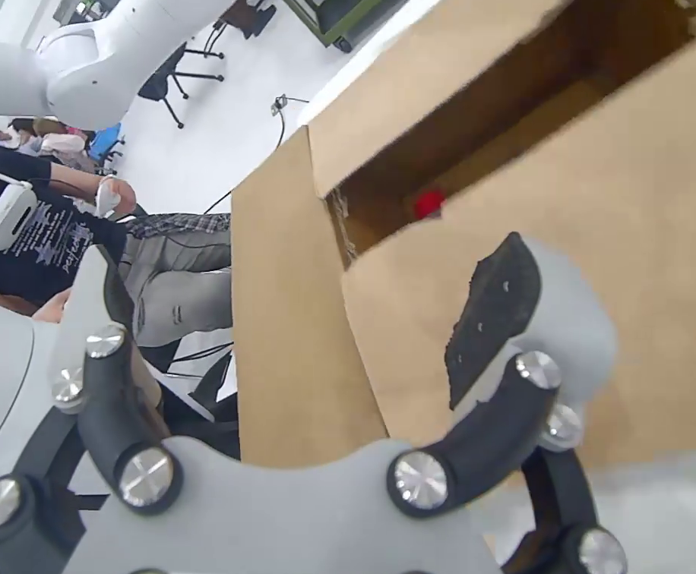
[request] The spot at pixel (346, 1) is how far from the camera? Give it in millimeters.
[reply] about 1534 mm
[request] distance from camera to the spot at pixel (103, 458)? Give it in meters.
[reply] about 0.063 m
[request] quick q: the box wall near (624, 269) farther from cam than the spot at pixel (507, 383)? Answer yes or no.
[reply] yes
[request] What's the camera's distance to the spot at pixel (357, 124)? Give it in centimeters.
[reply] about 27.9 cm
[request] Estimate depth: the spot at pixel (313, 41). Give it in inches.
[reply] about 78.0 in
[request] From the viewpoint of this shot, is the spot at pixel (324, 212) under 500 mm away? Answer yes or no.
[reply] yes
